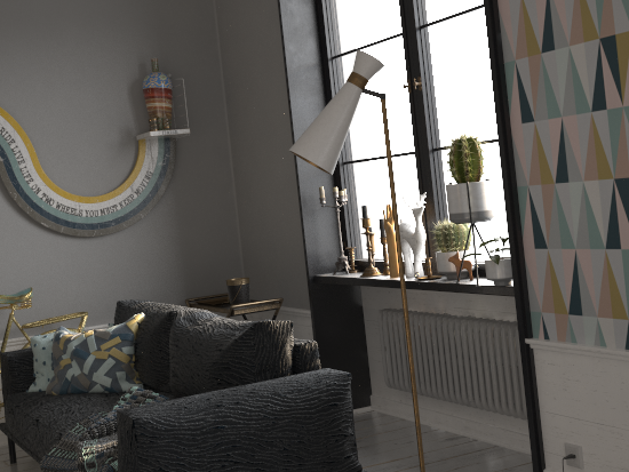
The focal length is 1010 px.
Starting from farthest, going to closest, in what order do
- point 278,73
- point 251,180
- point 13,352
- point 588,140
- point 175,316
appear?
1. point 251,180
2. point 278,73
3. point 13,352
4. point 175,316
5. point 588,140

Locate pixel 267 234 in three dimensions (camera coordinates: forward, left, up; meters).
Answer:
(6.10, 0.29, 0.01)

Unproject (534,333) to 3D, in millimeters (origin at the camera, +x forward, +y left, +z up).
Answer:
(4025, -860, -379)

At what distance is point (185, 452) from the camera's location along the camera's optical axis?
3.38m

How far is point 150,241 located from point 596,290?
10.5 feet

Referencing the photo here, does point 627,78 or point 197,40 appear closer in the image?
point 627,78

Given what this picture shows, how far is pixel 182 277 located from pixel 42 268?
874 millimetres

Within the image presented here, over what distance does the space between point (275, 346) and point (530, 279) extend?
103 cm

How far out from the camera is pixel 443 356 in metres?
4.93

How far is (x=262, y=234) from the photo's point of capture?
616 cm

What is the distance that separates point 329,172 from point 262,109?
109 inches

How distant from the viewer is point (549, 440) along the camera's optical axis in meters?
4.02

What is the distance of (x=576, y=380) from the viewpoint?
12.6ft

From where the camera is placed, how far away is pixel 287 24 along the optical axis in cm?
555

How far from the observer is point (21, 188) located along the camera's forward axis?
5.79m

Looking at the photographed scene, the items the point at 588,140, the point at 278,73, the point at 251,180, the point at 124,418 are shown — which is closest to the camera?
the point at 124,418

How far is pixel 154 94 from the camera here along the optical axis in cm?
603

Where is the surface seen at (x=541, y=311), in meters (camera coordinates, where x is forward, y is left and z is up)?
(3.97, -0.88, -0.29)

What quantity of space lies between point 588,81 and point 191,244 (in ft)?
10.7

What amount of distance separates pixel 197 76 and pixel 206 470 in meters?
3.46

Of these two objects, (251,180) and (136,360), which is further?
(251,180)

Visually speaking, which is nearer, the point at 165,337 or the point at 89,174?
the point at 165,337

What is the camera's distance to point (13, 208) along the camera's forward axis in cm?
580
